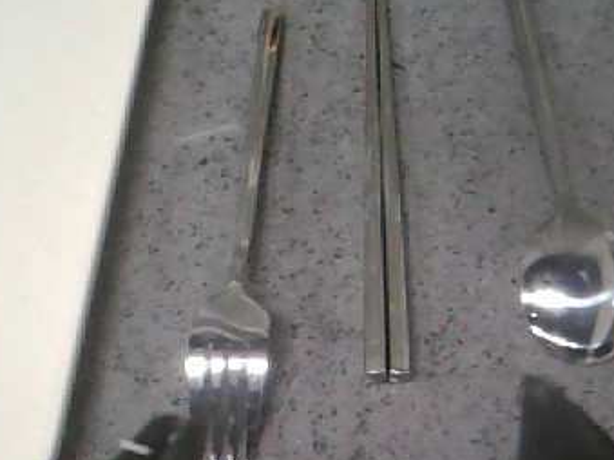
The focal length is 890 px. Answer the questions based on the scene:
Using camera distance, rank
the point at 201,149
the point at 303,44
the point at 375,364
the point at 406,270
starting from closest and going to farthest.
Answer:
1. the point at 375,364
2. the point at 406,270
3. the point at 201,149
4. the point at 303,44

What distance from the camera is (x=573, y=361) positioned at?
10.56 inches

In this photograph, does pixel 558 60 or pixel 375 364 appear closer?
pixel 375 364

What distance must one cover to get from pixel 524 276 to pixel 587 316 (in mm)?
23

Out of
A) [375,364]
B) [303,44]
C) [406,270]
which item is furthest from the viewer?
[303,44]

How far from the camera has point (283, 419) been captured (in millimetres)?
265

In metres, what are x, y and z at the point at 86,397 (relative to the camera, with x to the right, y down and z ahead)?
(-0.066, 0.051, 0.273)

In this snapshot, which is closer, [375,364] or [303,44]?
[375,364]

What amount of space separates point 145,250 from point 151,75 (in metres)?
0.080

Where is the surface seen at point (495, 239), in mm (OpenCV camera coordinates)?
(63, 3, 294)

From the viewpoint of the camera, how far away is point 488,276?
0.942 feet

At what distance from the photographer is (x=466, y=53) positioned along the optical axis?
0.342 meters

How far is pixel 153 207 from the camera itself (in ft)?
1.019

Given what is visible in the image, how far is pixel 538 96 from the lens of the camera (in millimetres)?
325

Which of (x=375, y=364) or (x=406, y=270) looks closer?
(x=375, y=364)

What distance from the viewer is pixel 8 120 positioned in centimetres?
33.4

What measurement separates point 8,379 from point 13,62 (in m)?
0.134

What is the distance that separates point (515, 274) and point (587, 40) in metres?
0.111

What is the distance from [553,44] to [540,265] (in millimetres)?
101

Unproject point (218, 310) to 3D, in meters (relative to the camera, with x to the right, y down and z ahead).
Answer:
(-0.028, 0.025, 0.282)

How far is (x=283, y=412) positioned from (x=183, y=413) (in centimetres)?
3.0

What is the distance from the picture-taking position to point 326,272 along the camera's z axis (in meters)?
0.292

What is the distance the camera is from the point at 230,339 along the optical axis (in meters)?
0.275
